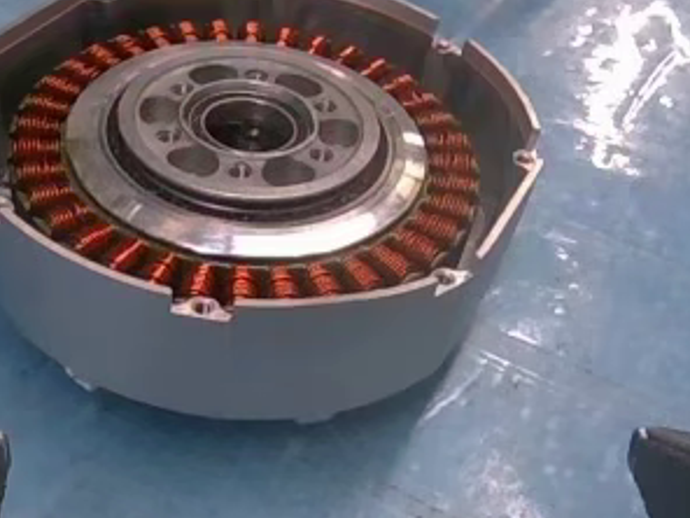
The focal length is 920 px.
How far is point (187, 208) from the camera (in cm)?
14.0
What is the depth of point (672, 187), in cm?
20.1
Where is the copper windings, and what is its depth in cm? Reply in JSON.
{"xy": [243, 271], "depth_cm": 13.5}
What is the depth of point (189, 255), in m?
0.14
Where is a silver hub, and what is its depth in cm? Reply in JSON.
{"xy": [248, 124], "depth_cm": 15.9}
